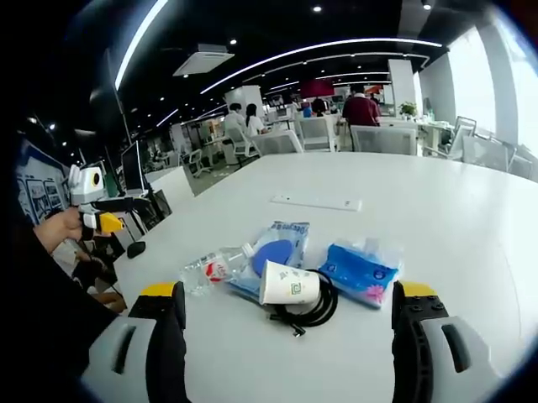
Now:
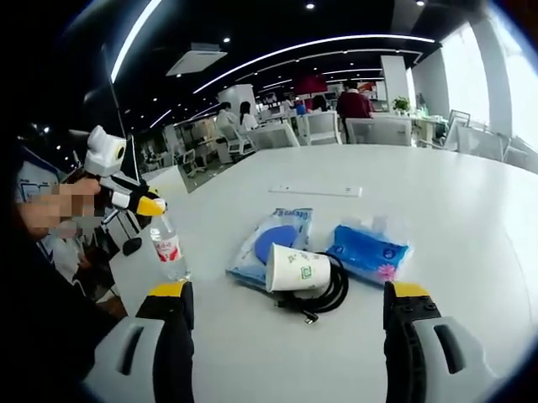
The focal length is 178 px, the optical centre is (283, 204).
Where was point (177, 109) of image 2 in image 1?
[184, 108]
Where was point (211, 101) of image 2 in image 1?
[218, 101]
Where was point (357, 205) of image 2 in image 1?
[355, 220]
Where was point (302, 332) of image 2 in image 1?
[292, 344]
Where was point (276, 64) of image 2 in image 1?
[283, 66]
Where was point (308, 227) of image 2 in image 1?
[304, 243]
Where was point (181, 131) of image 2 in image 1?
[187, 130]
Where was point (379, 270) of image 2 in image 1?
[368, 290]
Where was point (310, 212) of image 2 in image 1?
[307, 227]
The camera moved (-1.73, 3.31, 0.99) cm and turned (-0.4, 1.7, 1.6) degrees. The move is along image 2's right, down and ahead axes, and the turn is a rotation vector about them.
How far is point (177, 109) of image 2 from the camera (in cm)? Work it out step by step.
Same point in image 1: (184, 108)
Lens distortion: too large to triangulate
Depth by eye ≈ 480.1 cm
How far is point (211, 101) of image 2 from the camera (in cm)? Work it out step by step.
Same point in image 1: (218, 101)
Lens distortion: too large to triangulate
Depth by eye ≈ 509.2 cm
